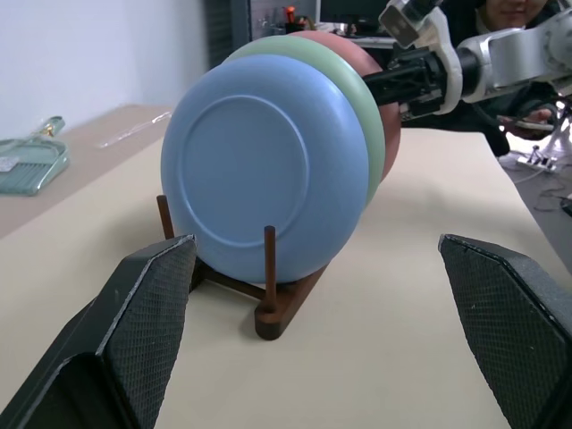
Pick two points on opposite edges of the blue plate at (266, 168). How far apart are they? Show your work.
Real size ≈ 16.5 cm
Edges: (161, 168), (367, 168)
Apparent size = 367 - 161 = 206 px
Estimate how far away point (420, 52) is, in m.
0.320
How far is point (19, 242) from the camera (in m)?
0.369
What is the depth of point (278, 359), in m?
0.251
